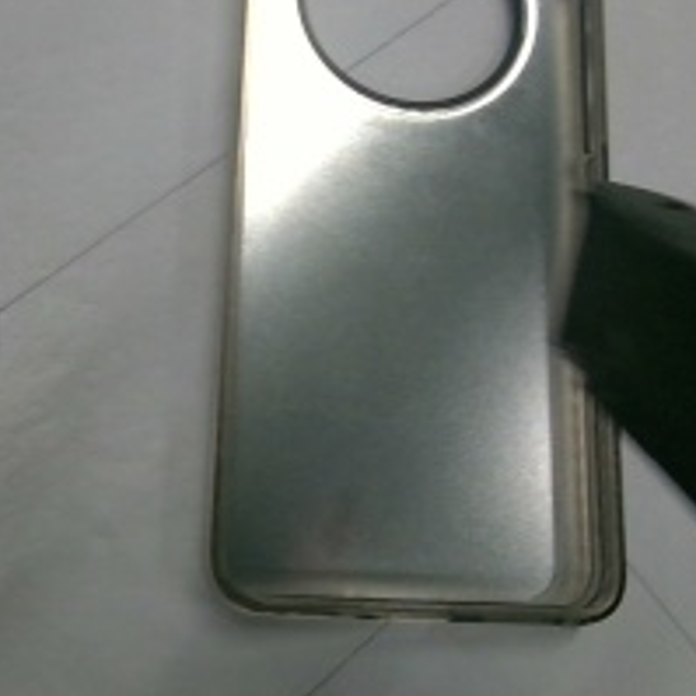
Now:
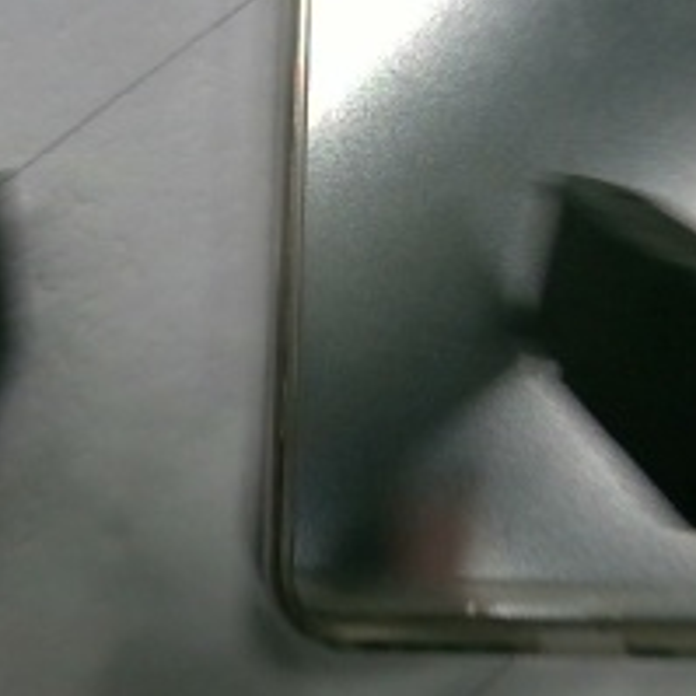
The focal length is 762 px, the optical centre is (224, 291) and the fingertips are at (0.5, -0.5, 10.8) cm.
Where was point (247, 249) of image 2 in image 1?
[199, 338]
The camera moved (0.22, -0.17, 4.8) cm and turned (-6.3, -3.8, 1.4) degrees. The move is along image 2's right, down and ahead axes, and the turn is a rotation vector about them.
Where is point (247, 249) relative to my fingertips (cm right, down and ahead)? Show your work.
Same point in image 1: (199, 338)
Lens distortion: small
With the camera's turn undone = (199, 338) rotated by (6.3, 3.8, -1.4) degrees = (250, 254)
Parallax in y = 254 - 249 = 5 px, too small to triangulate
Estimated depth ~ 10.5 cm
Right of the camera = (x - centre x) * depth / focal length = (247 - 224) * 10.5 / 762 = 0.3 cm
Down from the camera = (y - centre y) * depth / focal length = (249 - 291) * 10.5 / 762 = -0.6 cm
From the fingertips = (right, down, depth) - fingertips = (0.3, -0.6, 10.5) - (0.5, -0.5, 10.8) = (-0.2, -0.1, -0.3) cm
If I closed now, would that point be between the fingertips? yes
